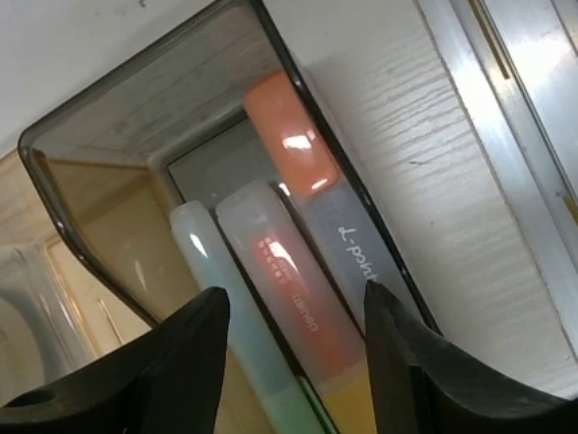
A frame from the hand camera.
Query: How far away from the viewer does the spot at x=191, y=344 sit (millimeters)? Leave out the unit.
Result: 107
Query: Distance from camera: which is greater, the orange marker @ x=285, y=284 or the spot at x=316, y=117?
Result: orange marker @ x=285, y=284
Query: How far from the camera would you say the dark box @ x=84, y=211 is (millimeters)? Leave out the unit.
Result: 160
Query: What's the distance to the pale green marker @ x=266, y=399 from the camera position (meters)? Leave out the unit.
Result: 0.184
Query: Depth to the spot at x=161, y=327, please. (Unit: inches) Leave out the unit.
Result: 4.4
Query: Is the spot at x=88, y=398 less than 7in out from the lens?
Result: Yes.
